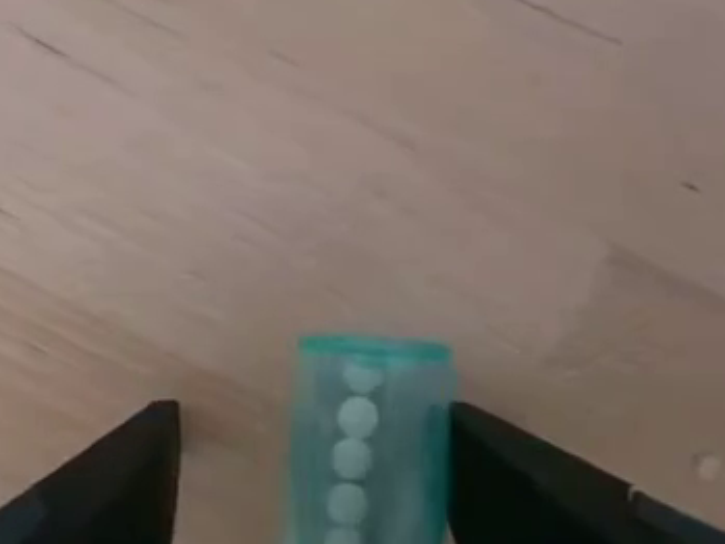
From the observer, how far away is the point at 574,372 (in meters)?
0.109

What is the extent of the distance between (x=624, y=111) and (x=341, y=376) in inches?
2.33

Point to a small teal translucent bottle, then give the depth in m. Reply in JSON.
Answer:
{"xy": [366, 499], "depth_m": 0.098}

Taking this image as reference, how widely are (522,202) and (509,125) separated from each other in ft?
0.039

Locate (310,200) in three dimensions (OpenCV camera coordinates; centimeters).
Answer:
(-0.8, -1.1, 10.5)

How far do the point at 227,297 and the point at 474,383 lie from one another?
0.041m

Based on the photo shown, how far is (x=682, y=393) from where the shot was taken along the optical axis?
0.110 meters

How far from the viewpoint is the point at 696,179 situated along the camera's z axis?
111 mm

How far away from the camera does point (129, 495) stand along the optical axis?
0.071 m

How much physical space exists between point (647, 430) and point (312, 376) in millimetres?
53

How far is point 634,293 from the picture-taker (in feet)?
0.361

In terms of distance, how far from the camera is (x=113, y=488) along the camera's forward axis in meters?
0.068

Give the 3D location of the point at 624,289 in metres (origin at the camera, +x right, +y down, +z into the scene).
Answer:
(0.040, 0.003, 0.110)

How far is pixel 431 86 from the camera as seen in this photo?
0.108m

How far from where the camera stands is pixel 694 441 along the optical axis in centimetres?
11.0
